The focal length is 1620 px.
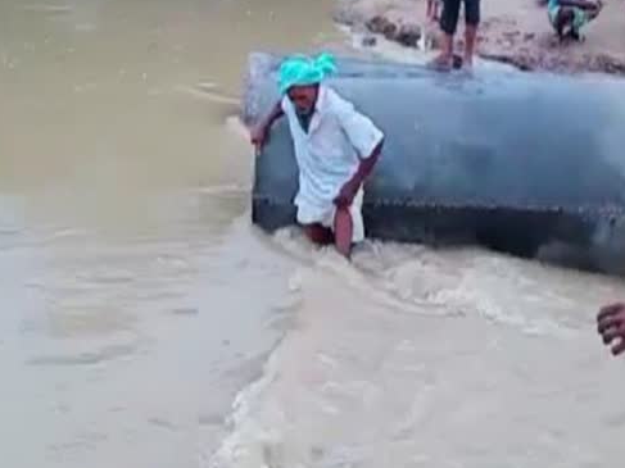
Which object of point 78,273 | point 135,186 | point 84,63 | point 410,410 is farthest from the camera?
point 84,63

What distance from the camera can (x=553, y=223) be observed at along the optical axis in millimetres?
6928

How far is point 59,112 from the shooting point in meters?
9.63

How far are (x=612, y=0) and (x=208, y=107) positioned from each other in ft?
13.7

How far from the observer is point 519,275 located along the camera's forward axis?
6.93 meters

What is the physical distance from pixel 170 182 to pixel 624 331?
5.60m

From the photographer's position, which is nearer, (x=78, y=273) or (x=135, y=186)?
(x=78, y=273)

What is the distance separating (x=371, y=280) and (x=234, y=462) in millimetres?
1943

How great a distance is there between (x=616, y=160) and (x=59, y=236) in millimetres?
2506

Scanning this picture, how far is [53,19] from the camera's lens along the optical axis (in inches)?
504

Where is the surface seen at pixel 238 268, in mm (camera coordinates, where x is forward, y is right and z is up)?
(6973, -320, -149)

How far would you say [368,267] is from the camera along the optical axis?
274 inches

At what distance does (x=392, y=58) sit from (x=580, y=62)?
1.32 m

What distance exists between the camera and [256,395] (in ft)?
18.3

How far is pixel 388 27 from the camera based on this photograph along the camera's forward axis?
12161 mm

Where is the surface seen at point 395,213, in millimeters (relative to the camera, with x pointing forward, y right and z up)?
(7052, 363, 89)

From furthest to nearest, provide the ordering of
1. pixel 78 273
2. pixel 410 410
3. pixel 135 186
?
pixel 135 186 > pixel 78 273 > pixel 410 410

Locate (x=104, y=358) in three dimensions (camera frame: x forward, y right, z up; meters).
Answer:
(6.00, -0.77, -0.46)

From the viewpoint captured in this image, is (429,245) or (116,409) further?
(429,245)

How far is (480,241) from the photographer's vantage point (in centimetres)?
705

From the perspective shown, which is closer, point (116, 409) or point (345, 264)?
point (116, 409)

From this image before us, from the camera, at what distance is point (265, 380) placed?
5741 millimetres

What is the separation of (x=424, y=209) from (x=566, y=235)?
2.04ft
